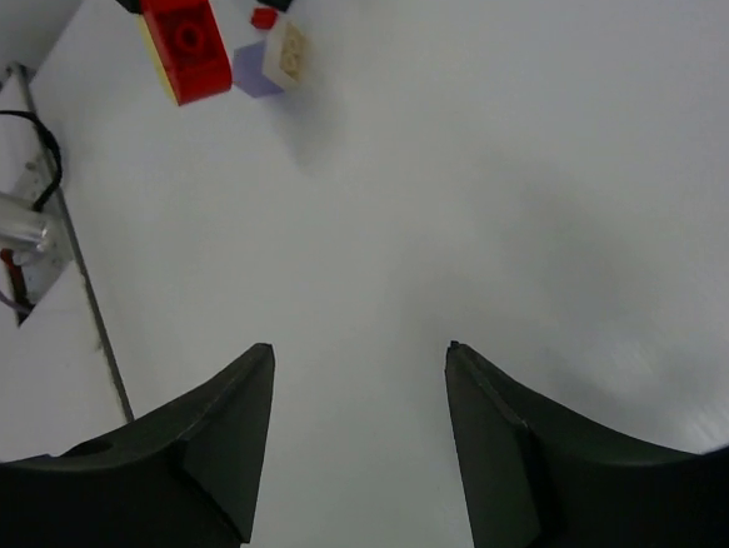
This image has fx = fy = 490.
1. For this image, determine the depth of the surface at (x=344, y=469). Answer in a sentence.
I'd say 34.0 centimeters.
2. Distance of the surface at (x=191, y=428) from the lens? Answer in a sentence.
It's 8.5 centimeters away.
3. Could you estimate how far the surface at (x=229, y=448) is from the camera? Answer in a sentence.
That's 9.9 centimeters.
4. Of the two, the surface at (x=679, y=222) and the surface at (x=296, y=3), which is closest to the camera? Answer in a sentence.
The surface at (x=679, y=222) is closer to the camera.
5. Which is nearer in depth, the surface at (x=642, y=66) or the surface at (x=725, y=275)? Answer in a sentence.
It looks like the surface at (x=725, y=275) is nearer.
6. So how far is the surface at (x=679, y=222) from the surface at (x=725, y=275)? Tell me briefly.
About 3.6 centimeters, straight-line.
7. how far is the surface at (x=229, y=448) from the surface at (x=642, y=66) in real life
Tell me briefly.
~31.8 centimeters
